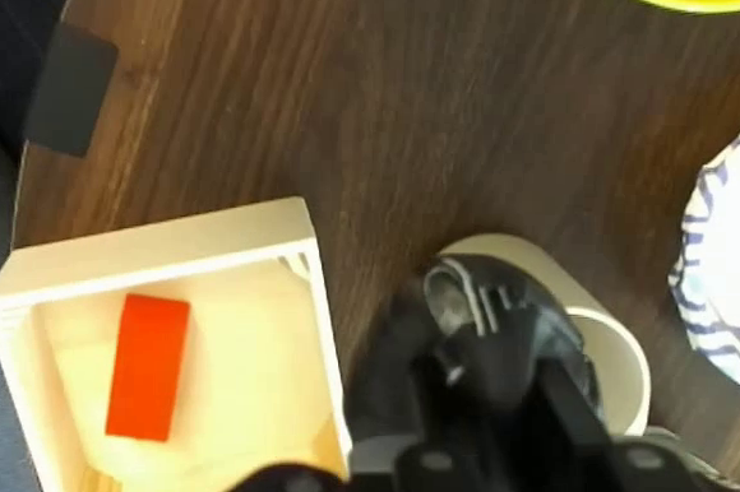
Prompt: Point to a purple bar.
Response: I can't see the purple bar here.

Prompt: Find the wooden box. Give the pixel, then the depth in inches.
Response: [157, 247], 15.3 inches

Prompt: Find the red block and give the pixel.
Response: [147, 369]

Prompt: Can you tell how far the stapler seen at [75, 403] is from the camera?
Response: I can't tell, because I don't see any stapler.

